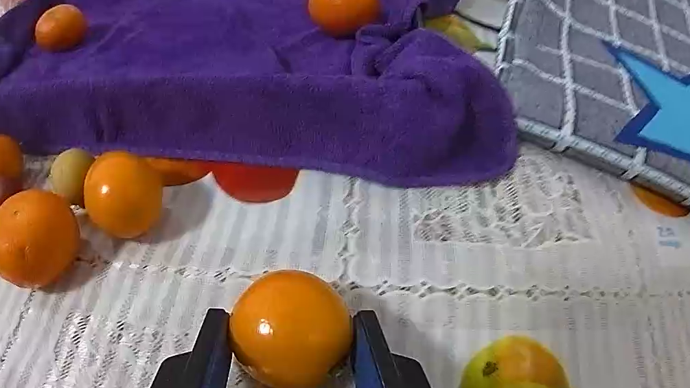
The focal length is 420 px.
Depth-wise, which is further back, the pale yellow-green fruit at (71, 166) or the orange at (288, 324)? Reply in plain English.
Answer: For the pale yellow-green fruit at (71, 166) versus the orange at (288, 324), the deeper object is the pale yellow-green fruit.
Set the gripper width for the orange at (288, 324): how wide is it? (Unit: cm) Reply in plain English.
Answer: The width across the orange at (288, 324) works out to 3.1 cm.
